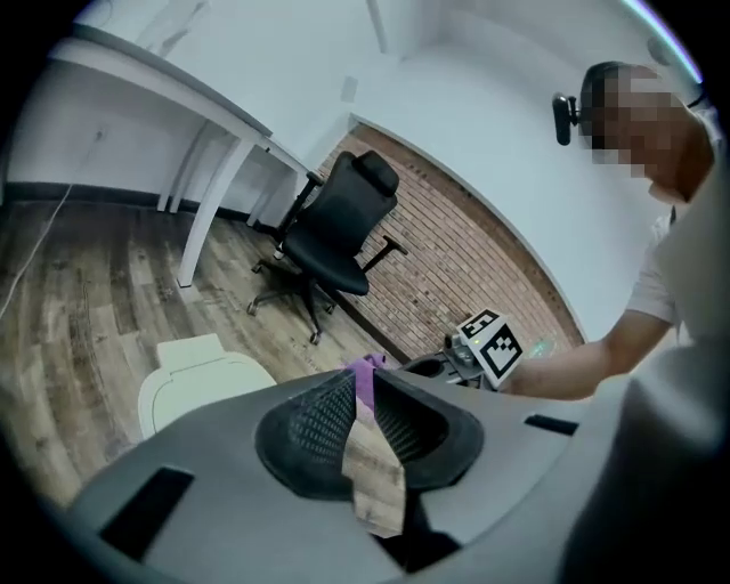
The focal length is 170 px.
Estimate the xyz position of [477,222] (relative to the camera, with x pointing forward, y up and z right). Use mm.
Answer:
(1166, 485, 863)

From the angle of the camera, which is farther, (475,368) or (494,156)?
(494,156)

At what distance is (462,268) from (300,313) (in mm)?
1222

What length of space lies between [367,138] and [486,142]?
99.4 centimetres

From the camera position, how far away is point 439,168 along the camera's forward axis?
1135 mm

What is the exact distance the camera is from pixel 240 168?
3.257 ft

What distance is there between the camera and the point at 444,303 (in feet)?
4.269

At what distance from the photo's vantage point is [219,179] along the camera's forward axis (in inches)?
16.83

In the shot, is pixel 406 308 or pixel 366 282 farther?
pixel 406 308

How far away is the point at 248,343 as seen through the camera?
0.651m

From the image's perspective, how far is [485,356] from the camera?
172 mm

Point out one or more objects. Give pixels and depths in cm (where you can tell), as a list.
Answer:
- chair (337, 222): 107.6 cm
- trash bin (195, 382)

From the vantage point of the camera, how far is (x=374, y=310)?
4.754ft

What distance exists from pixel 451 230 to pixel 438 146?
66.5 centimetres

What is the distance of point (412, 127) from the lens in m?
1.067

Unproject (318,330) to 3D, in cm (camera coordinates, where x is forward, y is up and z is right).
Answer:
(95.2, -25.6, -26.8)

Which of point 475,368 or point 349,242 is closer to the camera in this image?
point 475,368

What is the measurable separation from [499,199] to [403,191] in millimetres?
730
